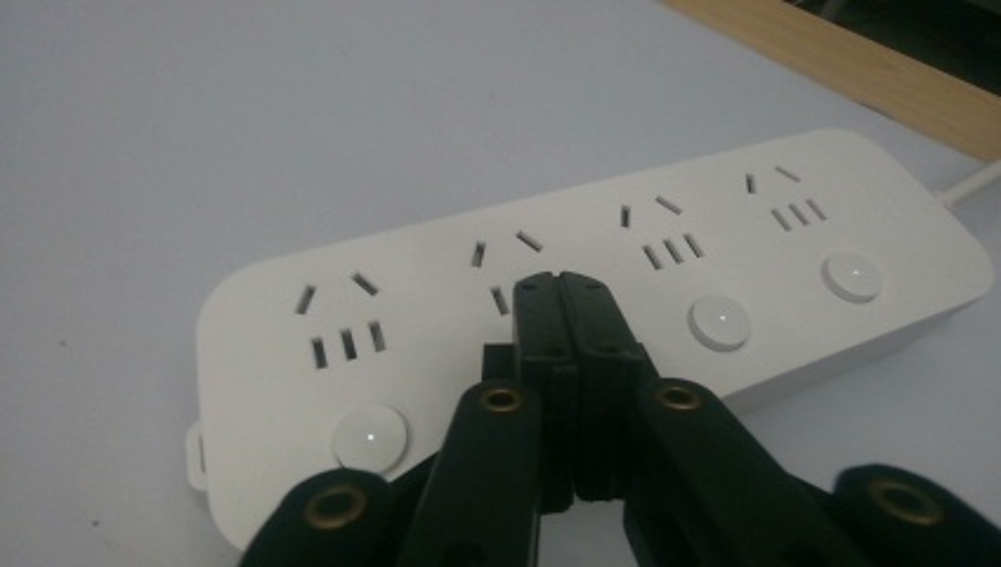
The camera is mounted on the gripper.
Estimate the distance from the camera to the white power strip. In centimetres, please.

13.1 centimetres

